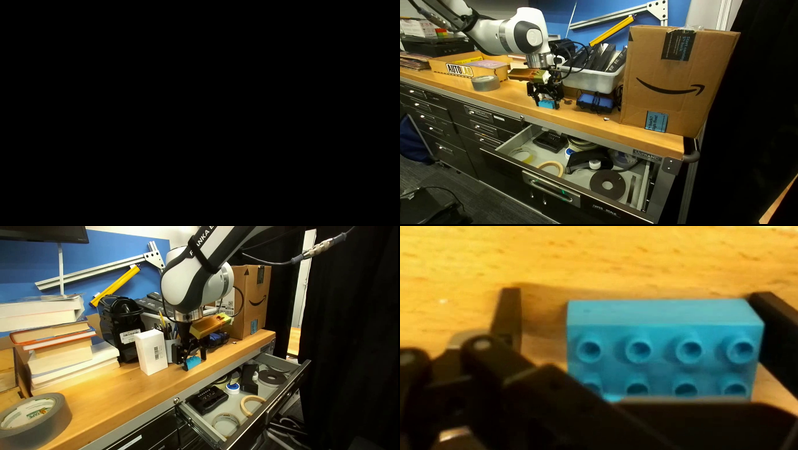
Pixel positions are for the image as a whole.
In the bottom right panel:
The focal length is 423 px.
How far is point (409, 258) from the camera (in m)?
0.162
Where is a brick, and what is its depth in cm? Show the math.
Pixel: (665, 341)
Edges: (567, 351), (760, 349)
Apparent size = √((760 - 567)² + (351 - 349)²) = 193 px
Real size ≈ 6.4 cm
Distance from the camera = focal length × real size / apparent size = 423 × 6.4 / 193 = 14.0 cm
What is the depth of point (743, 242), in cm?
15.0
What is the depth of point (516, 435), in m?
0.097
